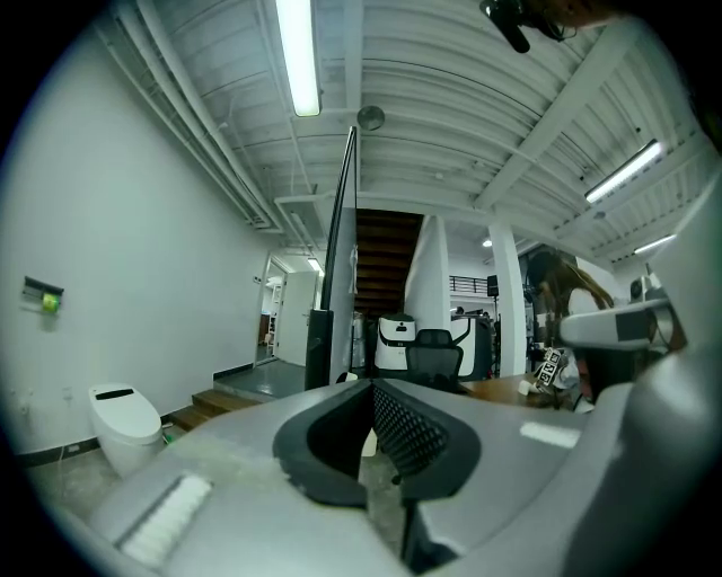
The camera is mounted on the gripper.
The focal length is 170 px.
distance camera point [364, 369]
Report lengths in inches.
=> That's 95.4 in.
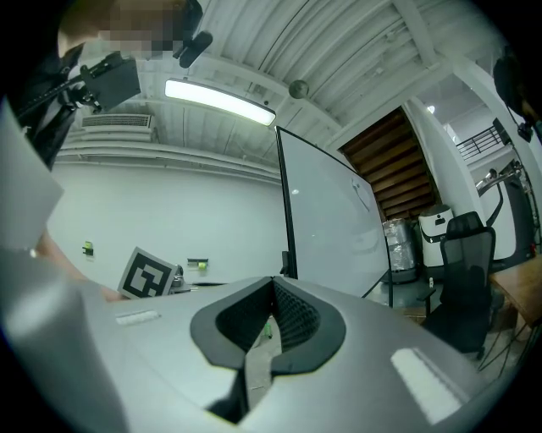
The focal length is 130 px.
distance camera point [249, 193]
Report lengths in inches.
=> That's 96.4 in.
